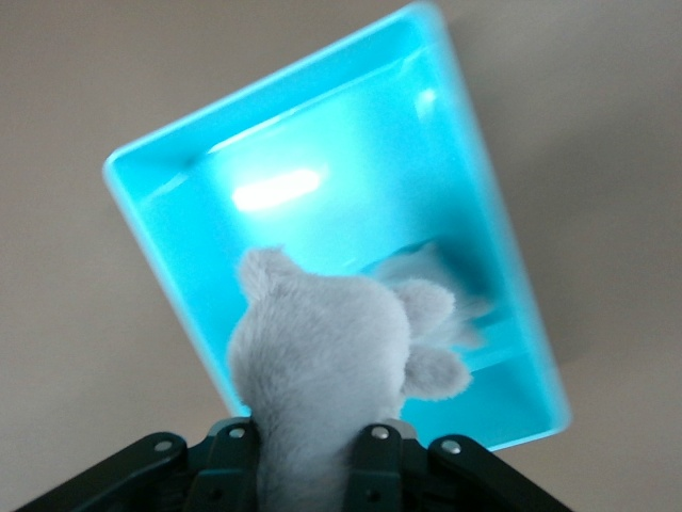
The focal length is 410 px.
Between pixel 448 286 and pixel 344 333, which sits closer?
pixel 344 333

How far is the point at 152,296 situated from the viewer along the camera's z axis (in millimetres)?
426

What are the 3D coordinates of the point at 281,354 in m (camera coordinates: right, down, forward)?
(-0.019, 0.028, 0.123)

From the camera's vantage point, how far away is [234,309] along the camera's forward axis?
38.1 centimetres

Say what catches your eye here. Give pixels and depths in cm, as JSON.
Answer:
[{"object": "gray plush toy", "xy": [325, 373], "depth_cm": 11.9}]

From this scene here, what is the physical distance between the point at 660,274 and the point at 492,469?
379 millimetres

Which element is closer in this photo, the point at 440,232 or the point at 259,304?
the point at 259,304

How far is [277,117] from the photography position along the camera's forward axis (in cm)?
36.8

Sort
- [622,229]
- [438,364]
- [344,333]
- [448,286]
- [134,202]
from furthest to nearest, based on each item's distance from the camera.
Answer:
[622,229] → [448,286] → [134,202] → [438,364] → [344,333]

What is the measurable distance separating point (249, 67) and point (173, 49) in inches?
2.76

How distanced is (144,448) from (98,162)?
0.366 metres

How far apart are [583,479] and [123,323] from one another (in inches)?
20.61

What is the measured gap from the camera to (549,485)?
450 mm

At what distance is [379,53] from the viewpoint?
30.9cm

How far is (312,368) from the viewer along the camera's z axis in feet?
0.393

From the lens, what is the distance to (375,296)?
5.49 inches

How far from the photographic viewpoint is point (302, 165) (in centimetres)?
37.8

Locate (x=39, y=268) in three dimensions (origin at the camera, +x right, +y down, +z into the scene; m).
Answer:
(-0.317, 0.008, 0.427)
